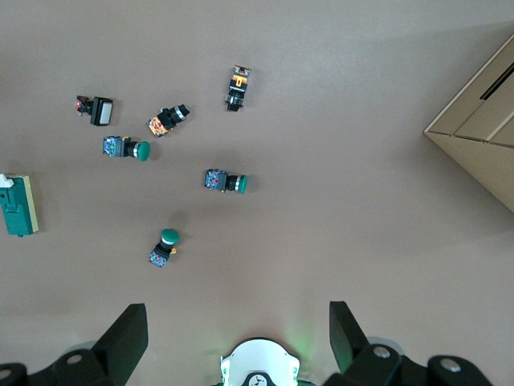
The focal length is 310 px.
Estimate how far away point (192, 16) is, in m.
0.539
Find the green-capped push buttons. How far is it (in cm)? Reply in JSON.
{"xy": [225, 181], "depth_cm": 59.7}
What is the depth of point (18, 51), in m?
0.559
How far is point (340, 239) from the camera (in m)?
0.659
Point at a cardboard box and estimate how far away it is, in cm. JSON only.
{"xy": [483, 112], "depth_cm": 47.2}
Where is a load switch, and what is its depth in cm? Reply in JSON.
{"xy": [18, 206], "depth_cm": 60.7}
